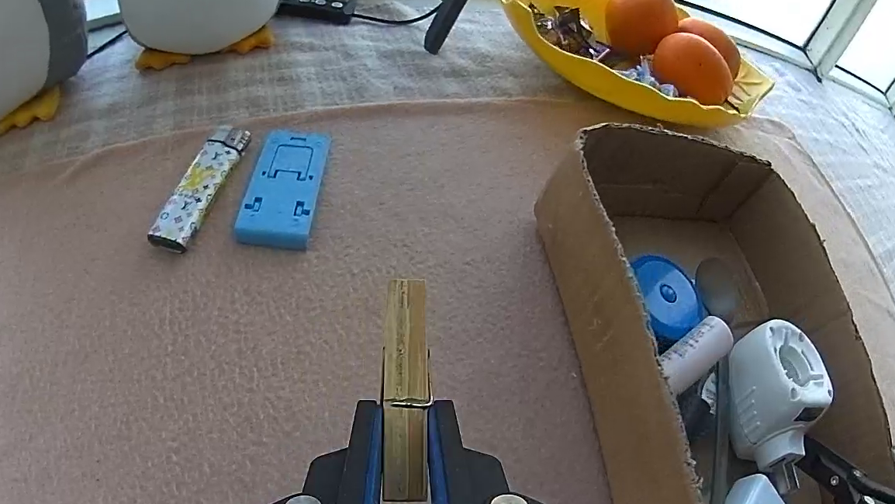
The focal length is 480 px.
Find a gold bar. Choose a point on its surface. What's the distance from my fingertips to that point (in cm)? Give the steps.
Where the fingertips would meet: pixel (404, 417), depth ≈ 13.1 cm
Gold bar: pixel (404, 373), depth ≈ 12.2 cm
Forward = object depth − fingertip depth = 12.2 − 13.1 = -0.9 cm
Right of the fingertips ≈ 0.0 cm
Down from the fingertips ≈ -1.4 cm
Straight-line distance = √(forward² + right² + down²) = √((-0.9)² + 0.0² + (-1.4)²) = 1.7 cm
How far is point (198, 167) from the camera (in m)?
0.227
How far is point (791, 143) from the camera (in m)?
0.382
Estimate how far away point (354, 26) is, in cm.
33.9
